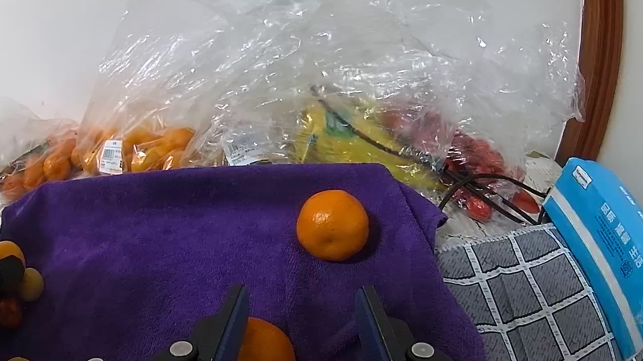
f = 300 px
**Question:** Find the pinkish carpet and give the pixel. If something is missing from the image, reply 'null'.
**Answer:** null

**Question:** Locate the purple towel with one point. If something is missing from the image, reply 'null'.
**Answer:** (x=151, y=236)

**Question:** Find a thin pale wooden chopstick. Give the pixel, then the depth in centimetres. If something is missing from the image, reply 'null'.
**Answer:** null

